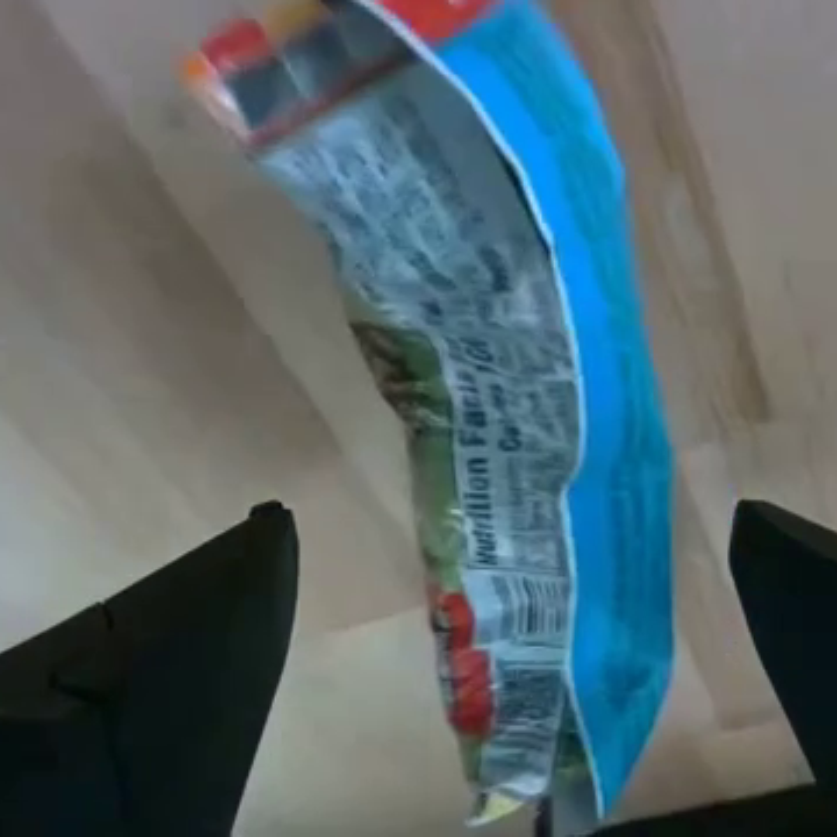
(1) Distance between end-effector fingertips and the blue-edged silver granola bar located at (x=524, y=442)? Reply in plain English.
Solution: Straight-line range from the fingertips to the blue-edged silver granola bar located at (x=524, y=442): 26 mm.
